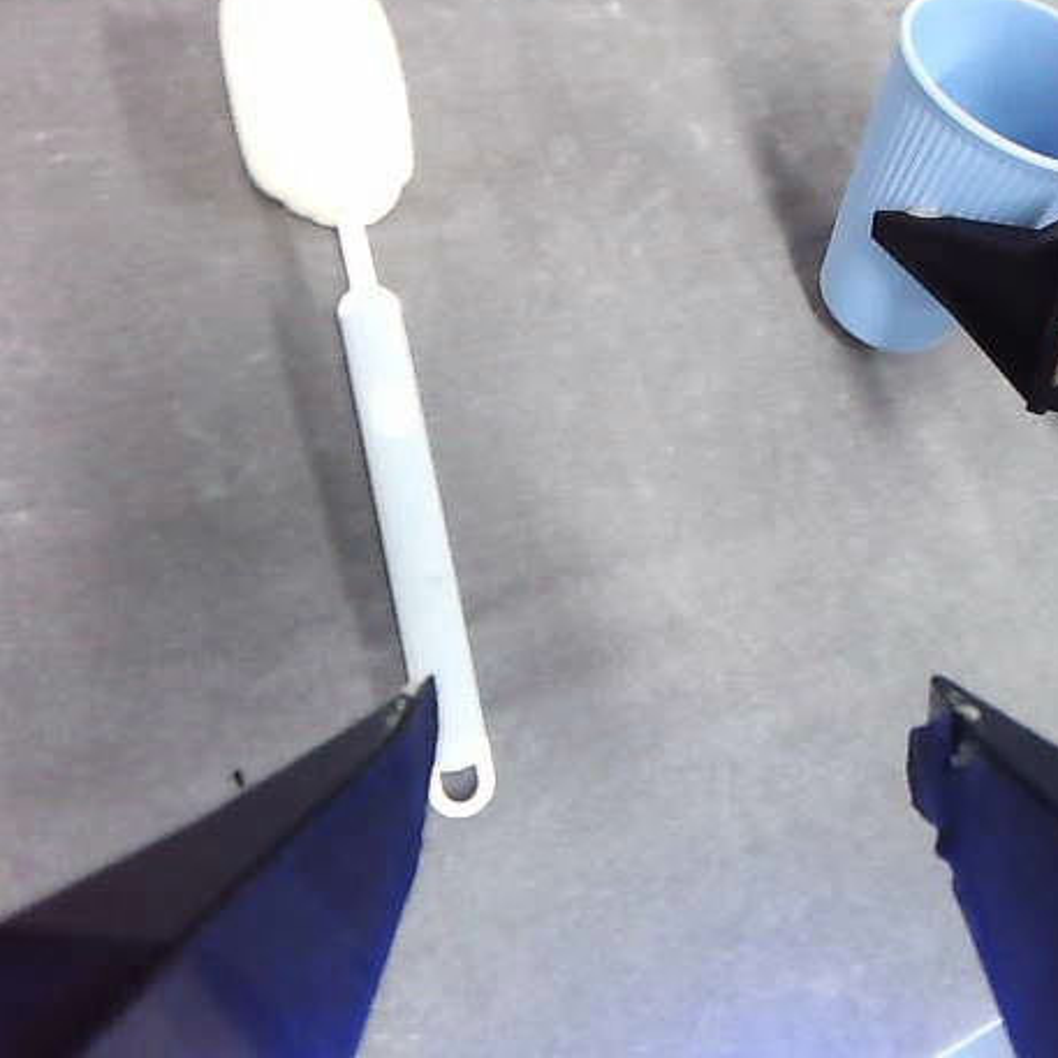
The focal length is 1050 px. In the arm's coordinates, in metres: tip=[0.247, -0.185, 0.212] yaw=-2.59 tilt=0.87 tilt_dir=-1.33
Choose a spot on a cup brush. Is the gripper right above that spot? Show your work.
Cup brush: pixel (373, 390)
Spot straight below the gripper: (445, 918)
Gap right in the image ≈ -0.039 m
Gap up in the image ≈ 0.150 m
Image right, in the arm's axes = (cos(yaw), sin(yaw)) = (cos(-2.59), sin(-2.59)) = (-0.852, -0.524)
Image up, in the arm's axes = (-sin(yaw), cos(yaw)) = (0.524, -0.852)
Move = gap right × image right + gap up × image up = -0.039 × (-0.852, -0.524) + 0.150 × (0.524, -0.852) = (0.112, -0.107) m
Target = tip + move = (0.247, -0.185) + (0.112, -0.107) = (0.359, -0.292) m
Distance to move = √(0.112² + (-0.107)²) = 0.155 m
Lined up (within 0.02 m)? 0.155 ≥ 0.02, so no
